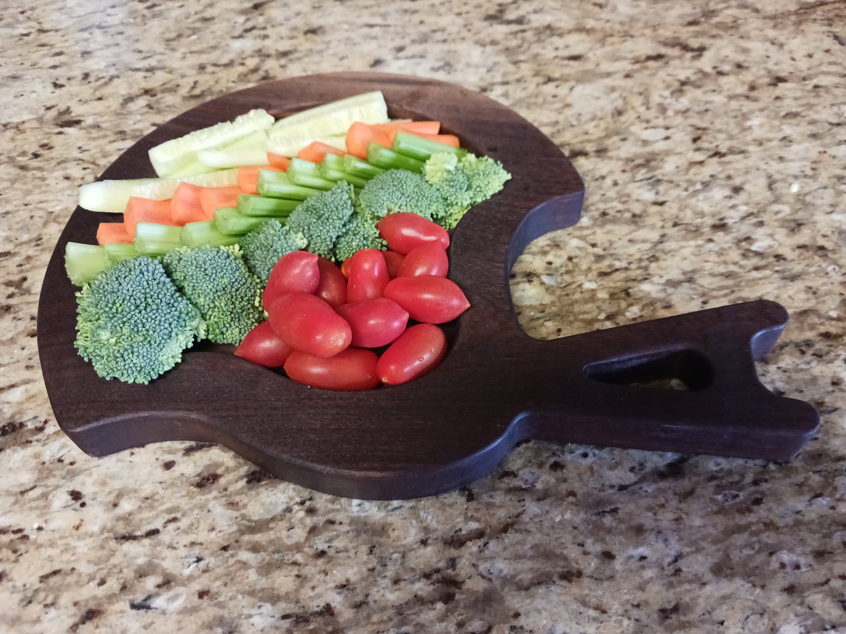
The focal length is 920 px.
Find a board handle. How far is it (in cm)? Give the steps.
Position in the image: (682, 366)
Opposite edges: (534, 391), (809, 404)
Size in pixels = √((809 − 534)² + (404 − 391)²) = 275 px
Actual size ≈ 9.6 cm
Distance = focal length × actual size / size in pixels = 920 × 9.6 / 275 = 32.1 cm
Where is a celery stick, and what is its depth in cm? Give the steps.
Position in the image: (421, 146)
Opposite edges: (393, 143), (466, 153)
Size in pixels = √((466 − 393)² + (153 − 143)²) = 74 px
Actual size ≈ 3.3 cm
Distance = focal length × actual size / size in pixels = 920 × 3.3 / 74 = 41.0 cm
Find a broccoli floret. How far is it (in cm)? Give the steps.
Position in the image: (134, 321)
Opposite edges: (77, 311), (204, 335)
Size in pixels = √((204 − 77)² + (335 − 311)²) = 129 px
Actual size ≈ 4.8 cm
Distance = focal length × actual size / size in pixels = 920 × 4.8 / 129 = 34.2 cm
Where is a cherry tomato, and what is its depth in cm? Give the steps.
Position in the image: (335, 369)
Opposite edges: (285, 368), (376, 371)
Size in pixels = √((376 − 285)² + (371 − 368)²) = 91 px
Actual size ≈ 3.3 cm
Distance = focal length × actual size / size in pixels = 920 × 3.3 / 91 = 33.4 cm
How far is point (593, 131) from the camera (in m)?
0.459
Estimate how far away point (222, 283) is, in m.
0.354
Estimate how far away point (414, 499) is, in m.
0.324
